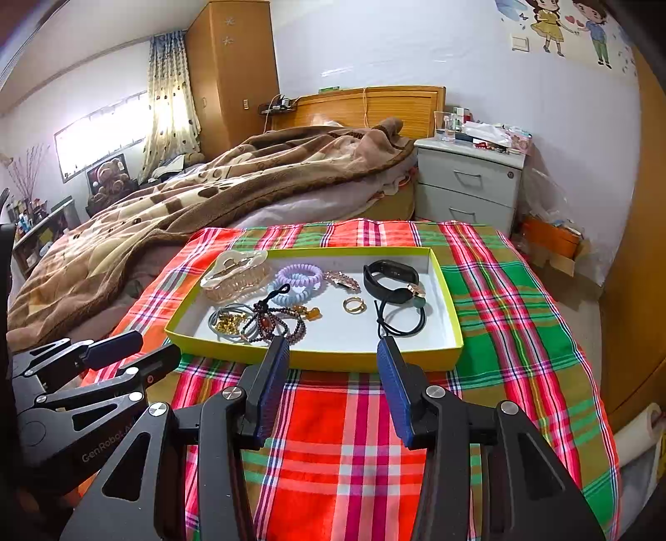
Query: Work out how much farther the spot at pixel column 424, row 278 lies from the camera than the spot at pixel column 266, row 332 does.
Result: 5.0 cm
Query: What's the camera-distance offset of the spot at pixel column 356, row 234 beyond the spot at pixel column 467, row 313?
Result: 13.3 cm
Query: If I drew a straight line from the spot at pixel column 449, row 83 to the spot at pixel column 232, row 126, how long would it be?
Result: 158.7 cm
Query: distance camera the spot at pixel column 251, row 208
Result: 59.7 cm
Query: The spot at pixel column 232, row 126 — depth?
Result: 165.6 cm
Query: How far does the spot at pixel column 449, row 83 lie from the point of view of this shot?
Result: 92.1 cm
